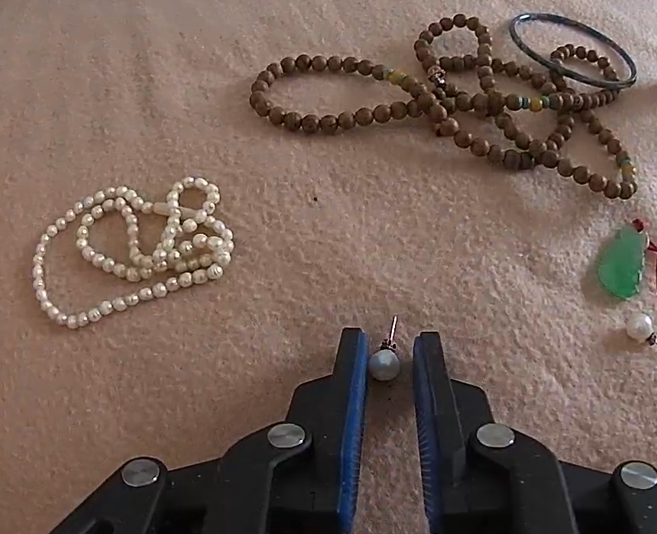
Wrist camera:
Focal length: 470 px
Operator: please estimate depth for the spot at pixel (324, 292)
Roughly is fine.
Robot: The spot at pixel (324, 292) sits about 137 mm away.
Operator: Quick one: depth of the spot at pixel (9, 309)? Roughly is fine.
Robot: Roughly 133 mm.
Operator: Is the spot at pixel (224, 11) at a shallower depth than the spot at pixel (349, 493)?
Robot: no
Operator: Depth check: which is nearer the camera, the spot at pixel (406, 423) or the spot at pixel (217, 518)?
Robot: The spot at pixel (217, 518) sits closer.
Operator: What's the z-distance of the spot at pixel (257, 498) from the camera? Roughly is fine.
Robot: Roughly 67 mm from the viewpoint.
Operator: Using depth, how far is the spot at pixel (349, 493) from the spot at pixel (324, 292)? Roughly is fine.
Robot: 71 mm or so.
